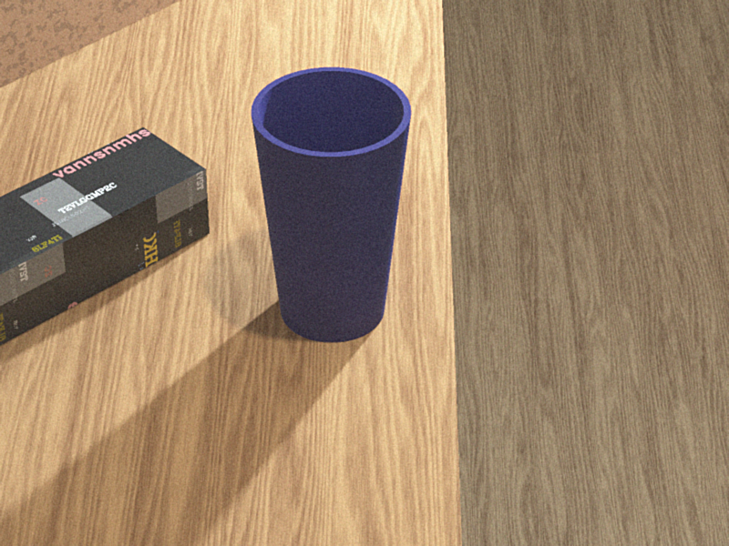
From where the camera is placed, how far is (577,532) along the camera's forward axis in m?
2.069

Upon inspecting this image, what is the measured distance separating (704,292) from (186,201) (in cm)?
155.2

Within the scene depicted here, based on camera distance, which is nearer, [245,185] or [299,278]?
[299,278]

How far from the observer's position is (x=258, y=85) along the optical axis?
1021mm

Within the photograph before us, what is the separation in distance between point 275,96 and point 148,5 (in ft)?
0.846

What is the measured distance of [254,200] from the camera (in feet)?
3.098

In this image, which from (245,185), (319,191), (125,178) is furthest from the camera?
(245,185)

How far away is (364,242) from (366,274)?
0.062 ft

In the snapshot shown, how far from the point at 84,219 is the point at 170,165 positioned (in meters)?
0.053

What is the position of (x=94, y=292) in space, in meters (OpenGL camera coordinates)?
(-0.119, -0.009, -0.887)

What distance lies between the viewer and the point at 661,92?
8.889 ft

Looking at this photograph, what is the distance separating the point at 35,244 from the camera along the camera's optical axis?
0.856 metres

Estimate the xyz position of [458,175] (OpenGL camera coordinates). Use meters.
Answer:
(0.120, 0.124, -2.558)

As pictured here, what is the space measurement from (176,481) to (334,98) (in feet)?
0.574

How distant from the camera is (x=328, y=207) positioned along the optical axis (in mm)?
810

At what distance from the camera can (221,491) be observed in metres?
0.794

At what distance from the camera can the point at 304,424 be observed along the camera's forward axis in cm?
82.4

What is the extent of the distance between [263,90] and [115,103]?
19.8 centimetres

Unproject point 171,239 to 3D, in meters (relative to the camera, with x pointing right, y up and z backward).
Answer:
(-0.087, 0.015, -0.907)

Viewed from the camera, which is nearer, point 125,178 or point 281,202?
point 281,202

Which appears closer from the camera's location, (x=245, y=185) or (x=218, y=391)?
(x=218, y=391)

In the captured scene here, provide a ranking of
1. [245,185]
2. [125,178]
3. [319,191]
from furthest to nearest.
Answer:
[245,185]
[125,178]
[319,191]

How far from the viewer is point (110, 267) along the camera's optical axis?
0.887m
